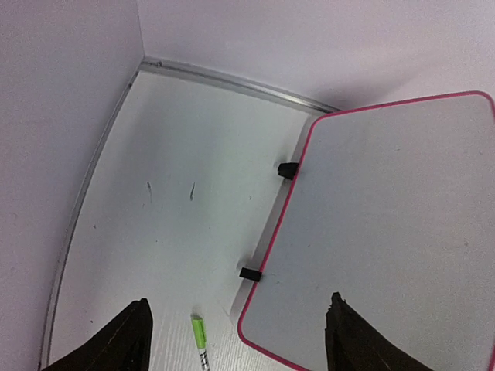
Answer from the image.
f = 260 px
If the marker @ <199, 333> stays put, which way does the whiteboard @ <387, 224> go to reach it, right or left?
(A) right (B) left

(B)

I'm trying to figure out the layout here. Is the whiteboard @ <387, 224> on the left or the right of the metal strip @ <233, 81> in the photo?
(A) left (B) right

(B)

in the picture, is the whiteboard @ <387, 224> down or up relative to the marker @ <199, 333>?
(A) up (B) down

(A)

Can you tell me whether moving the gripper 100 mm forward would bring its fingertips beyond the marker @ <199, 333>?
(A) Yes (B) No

(B)

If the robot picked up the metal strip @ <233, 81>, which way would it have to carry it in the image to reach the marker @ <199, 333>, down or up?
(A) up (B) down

(B)

